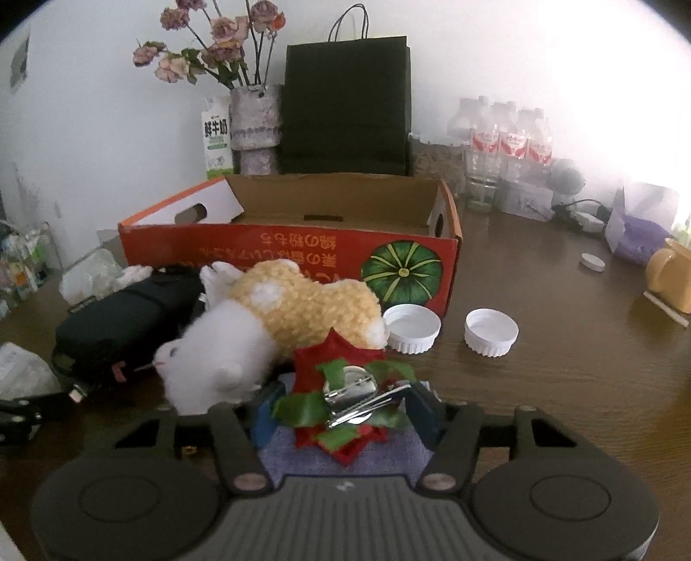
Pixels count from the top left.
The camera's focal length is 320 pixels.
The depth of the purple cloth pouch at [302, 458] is 148 mm.
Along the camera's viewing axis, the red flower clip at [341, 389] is 123 mm out.
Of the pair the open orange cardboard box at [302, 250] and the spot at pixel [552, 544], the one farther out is the open orange cardboard box at [302, 250].
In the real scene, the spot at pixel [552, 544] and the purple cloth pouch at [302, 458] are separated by 132 mm, point to point.
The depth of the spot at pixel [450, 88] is 539 mm.
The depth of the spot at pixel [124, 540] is 32 mm.
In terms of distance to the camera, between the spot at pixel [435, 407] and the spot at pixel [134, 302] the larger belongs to the spot at pixel [134, 302].
